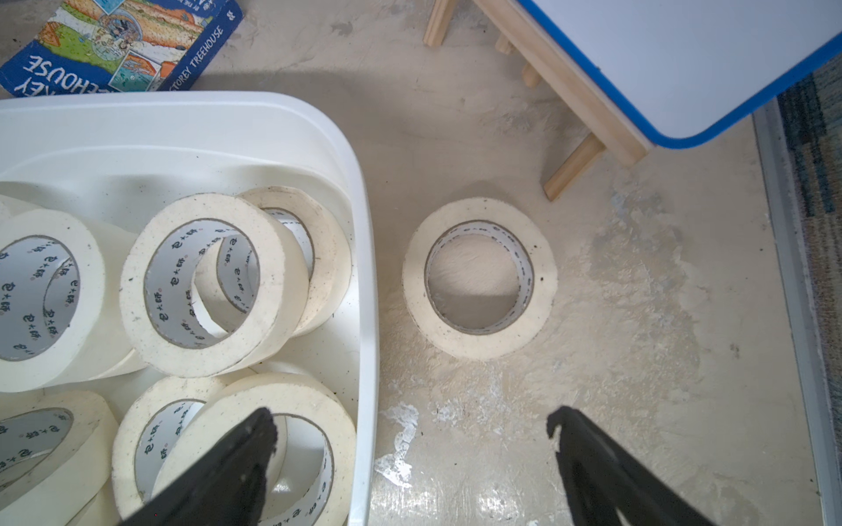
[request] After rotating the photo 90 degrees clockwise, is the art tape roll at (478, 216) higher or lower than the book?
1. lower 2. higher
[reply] 1. lower
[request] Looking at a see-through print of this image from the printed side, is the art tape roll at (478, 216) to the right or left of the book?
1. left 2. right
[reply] 2. right
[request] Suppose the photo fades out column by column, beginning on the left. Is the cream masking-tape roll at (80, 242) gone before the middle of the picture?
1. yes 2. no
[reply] 1. yes
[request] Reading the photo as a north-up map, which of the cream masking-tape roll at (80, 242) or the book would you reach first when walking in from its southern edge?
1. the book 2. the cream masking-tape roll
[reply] 2. the cream masking-tape roll
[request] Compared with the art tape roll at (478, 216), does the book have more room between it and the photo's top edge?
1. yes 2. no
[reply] 2. no
